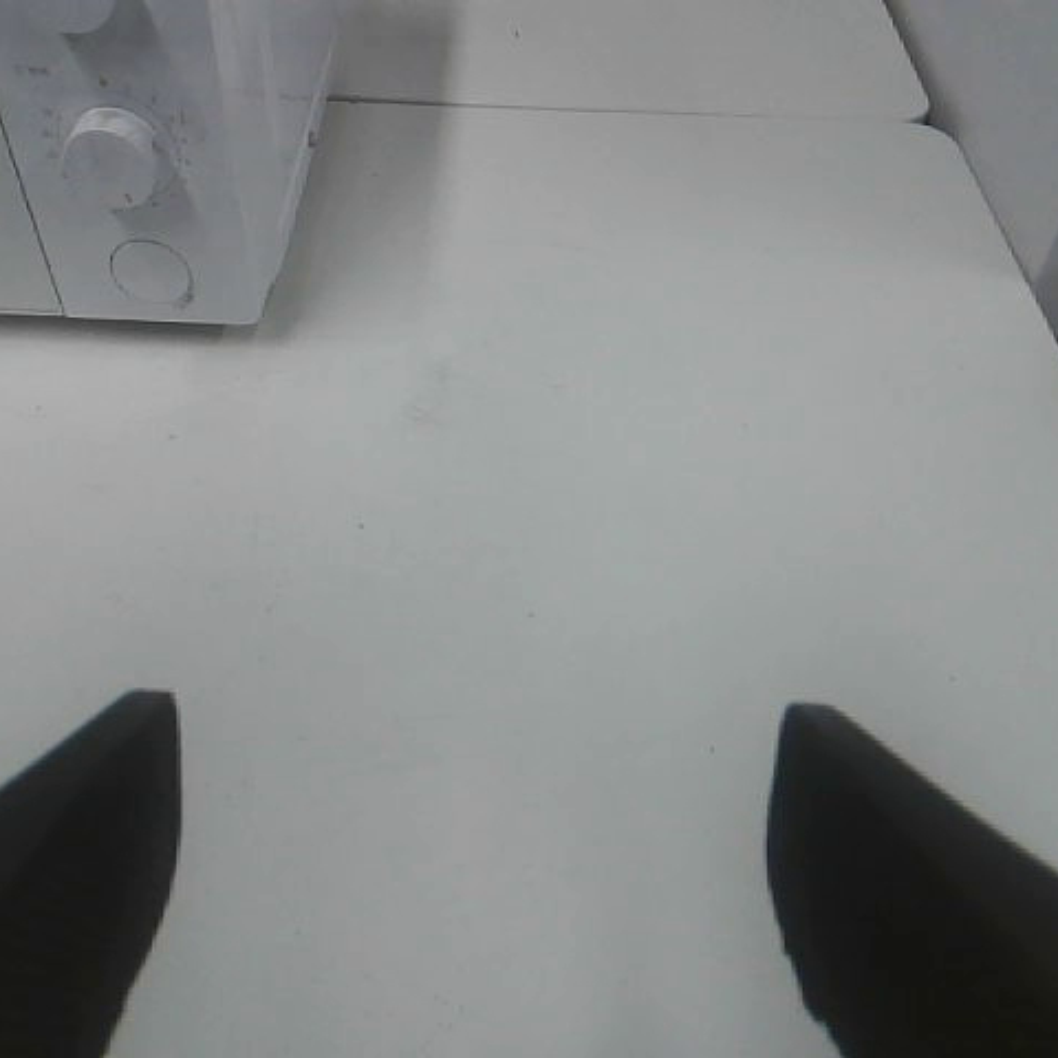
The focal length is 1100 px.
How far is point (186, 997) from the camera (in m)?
0.328
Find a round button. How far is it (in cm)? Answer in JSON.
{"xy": [150, 274], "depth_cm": 50.2}
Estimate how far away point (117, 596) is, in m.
0.428
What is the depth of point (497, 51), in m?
0.733
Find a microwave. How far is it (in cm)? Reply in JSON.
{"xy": [93, 159], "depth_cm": 44.2}
